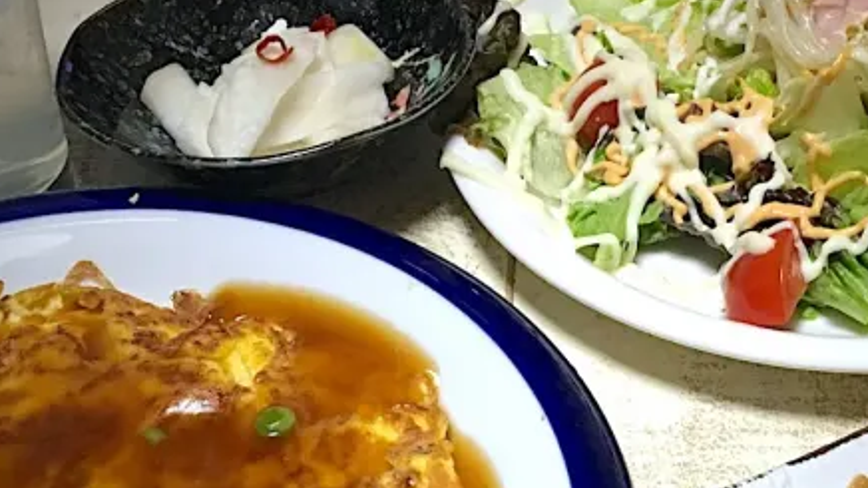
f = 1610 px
Q: Say the depth of the black ceramic bowl. Use centimetres.
A: Approx. 48.9cm.
Q: Along the viewing direction, how far away is the point at <265, 120> in centimetres?
A: Approx. 44.7cm.
Q: Work out how far the point at <705, 449> is from the camera's viewpoint. Use centimetres.
A: Approx. 42.0cm.
Q: If I'm looking through this camera, how far away is the point at <255, 206> in centimetres?
A: Approx. 44.2cm.
Q: Please tell me the depth of the point at <413, 357> as seen from the camera. Use centimetres.
A: Approx. 41.3cm.
Q: So how far is the black ceramic bowl near <233, 24> from the point at <255, 206> in centimetres?
A: Approx. 7.9cm.
